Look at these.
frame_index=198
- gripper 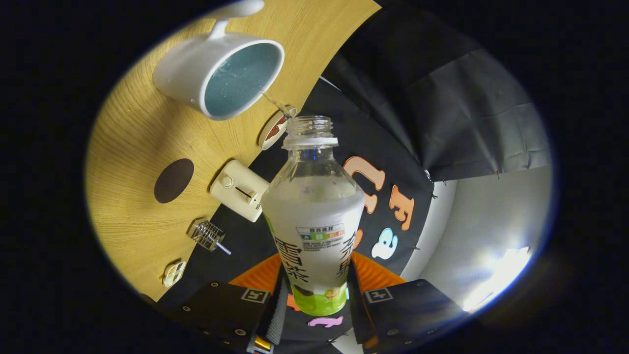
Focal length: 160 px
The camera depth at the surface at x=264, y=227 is 0.604 metres.
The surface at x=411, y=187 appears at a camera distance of 1.061 metres.
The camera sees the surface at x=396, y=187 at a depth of 0.975 metres.
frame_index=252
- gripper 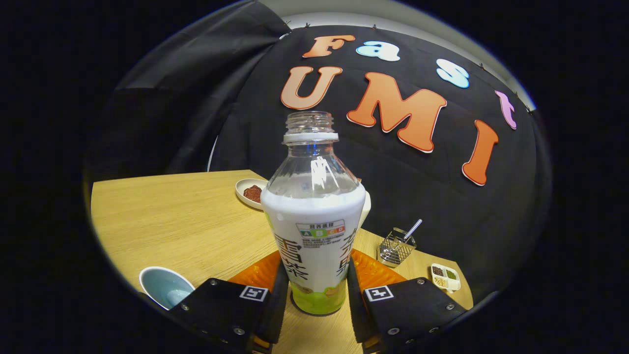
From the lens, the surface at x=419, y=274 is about 0.324 metres away.
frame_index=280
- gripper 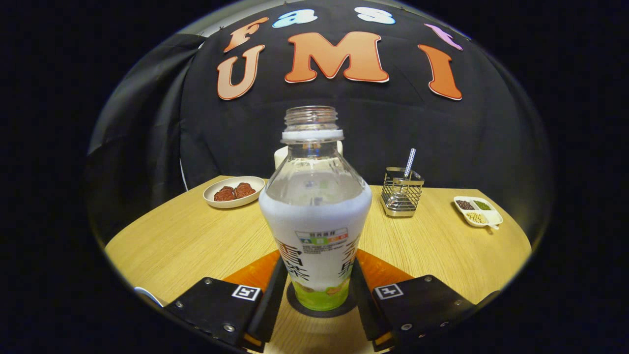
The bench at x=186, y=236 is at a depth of 0.227 metres.
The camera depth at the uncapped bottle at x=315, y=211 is 0.063 metres.
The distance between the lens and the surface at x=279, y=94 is 0.451 metres.
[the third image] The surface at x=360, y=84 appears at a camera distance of 0.377 metres.
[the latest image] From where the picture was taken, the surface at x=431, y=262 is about 0.171 metres away.
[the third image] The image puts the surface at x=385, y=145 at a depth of 0.440 metres.
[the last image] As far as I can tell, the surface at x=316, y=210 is 0.063 metres from the camera.
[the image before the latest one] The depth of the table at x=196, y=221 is 0.269 metres.
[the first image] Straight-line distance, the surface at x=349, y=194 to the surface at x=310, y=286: 0.084 metres.
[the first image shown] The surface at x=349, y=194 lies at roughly 0.077 metres from the camera.
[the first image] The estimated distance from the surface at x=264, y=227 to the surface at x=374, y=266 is 0.583 metres.
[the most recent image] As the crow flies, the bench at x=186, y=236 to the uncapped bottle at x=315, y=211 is 0.333 metres.
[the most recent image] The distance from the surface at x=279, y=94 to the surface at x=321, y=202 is 0.539 metres.
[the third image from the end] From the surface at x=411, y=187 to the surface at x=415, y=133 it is 0.446 metres.
